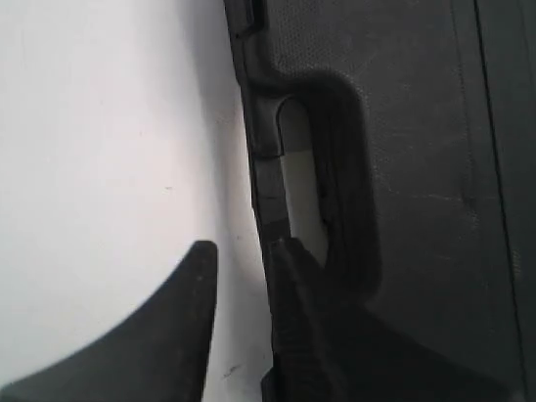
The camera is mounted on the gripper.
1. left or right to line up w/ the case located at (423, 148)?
right
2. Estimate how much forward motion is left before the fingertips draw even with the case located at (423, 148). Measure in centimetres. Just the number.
11.5
